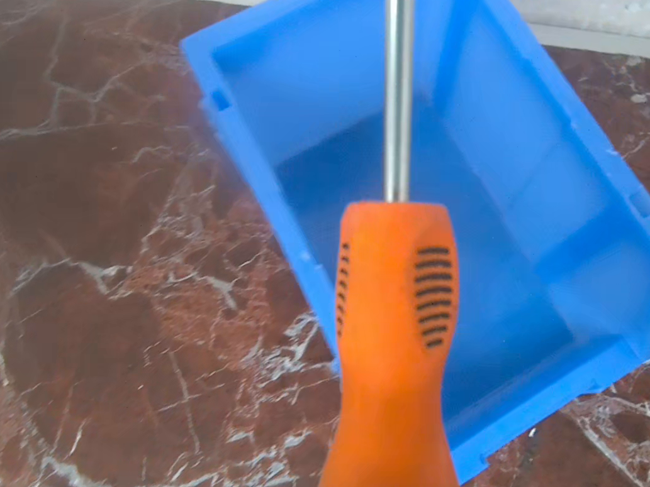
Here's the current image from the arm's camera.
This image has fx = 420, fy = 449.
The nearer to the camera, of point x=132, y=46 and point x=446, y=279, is point x=446, y=279.
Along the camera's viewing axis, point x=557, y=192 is 221 mm out.
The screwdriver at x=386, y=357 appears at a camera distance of 69 mm.
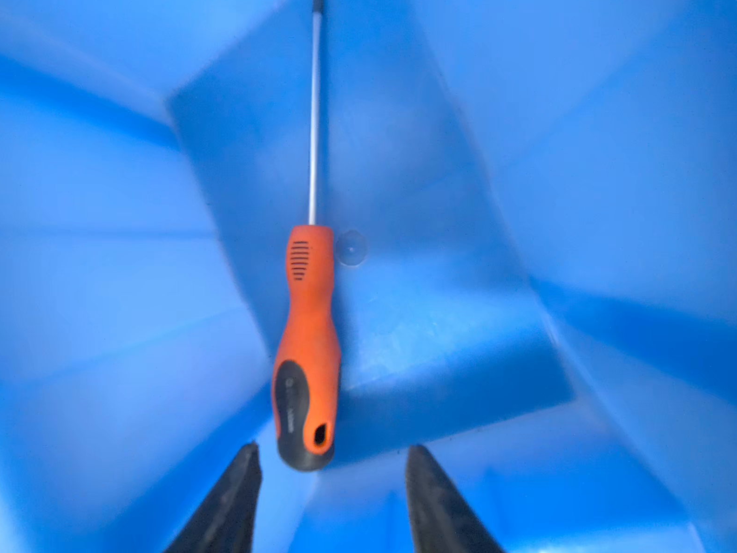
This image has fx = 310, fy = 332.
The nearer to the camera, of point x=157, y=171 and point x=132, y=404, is point x=132, y=404.
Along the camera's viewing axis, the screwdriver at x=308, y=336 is 128 mm out.
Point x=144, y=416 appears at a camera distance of 89 mm.
